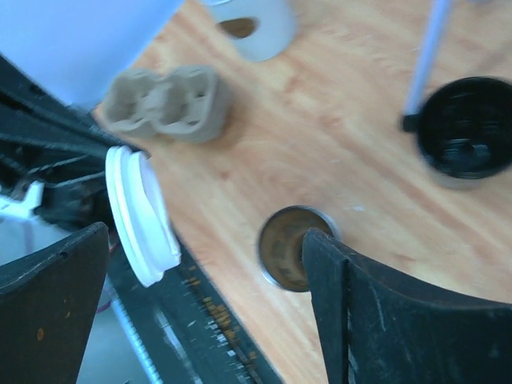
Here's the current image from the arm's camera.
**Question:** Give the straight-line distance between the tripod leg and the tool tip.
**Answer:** 326 millimetres.

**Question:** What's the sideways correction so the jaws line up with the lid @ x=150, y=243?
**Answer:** Left 32 millimetres.

